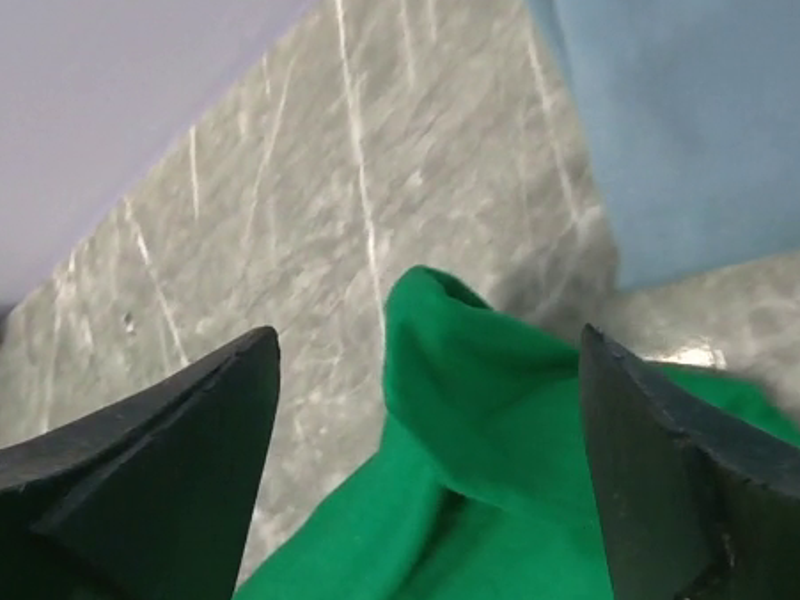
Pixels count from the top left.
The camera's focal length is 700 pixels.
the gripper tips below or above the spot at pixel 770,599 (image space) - Above.
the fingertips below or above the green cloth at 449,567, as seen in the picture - Above.
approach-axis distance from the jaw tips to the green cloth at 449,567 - 13 millimeters.
